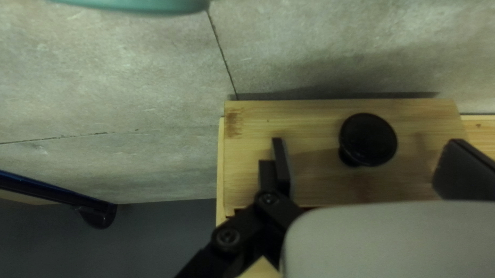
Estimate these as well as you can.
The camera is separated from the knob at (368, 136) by 6 inches.
